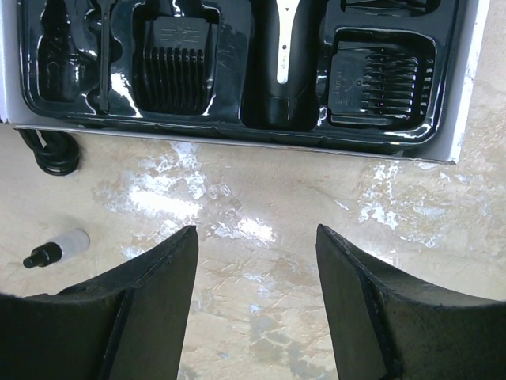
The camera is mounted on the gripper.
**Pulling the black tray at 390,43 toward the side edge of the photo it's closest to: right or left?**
right

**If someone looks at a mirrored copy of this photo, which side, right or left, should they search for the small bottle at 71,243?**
right

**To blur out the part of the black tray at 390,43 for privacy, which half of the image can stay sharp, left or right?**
left

